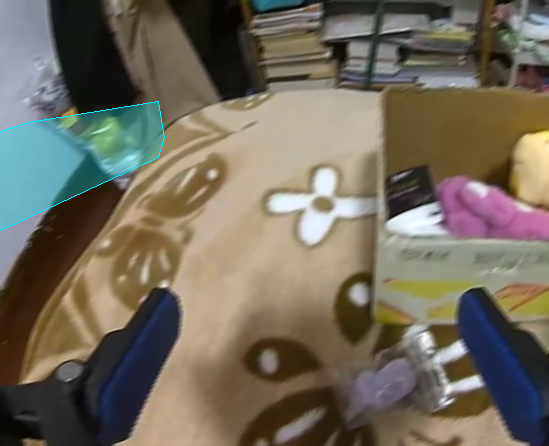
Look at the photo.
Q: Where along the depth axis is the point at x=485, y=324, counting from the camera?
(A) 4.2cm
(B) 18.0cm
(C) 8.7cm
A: (C) 8.7cm
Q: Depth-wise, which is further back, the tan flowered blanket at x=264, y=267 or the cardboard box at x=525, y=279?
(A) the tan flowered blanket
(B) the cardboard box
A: (A) the tan flowered blanket
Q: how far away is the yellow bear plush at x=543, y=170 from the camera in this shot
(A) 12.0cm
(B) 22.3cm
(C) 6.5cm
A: (B) 22.3cm
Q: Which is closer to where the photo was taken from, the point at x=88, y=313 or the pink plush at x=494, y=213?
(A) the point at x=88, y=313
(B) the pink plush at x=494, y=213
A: (B) the pink plush at x=494, y=213
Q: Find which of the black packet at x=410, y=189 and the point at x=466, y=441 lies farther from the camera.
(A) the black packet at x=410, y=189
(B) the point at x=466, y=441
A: (A) the black packet at x=410, y=189
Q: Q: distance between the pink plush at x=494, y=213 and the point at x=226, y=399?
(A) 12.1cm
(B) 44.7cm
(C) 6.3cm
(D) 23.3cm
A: (D) 23.3cm
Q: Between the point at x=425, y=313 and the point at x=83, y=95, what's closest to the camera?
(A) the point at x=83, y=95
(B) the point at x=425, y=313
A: (B) the point at x=425, y=313
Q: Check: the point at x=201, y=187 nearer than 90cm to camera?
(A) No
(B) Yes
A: (B) Yes
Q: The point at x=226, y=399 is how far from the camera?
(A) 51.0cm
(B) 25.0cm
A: (B) 25.0cm
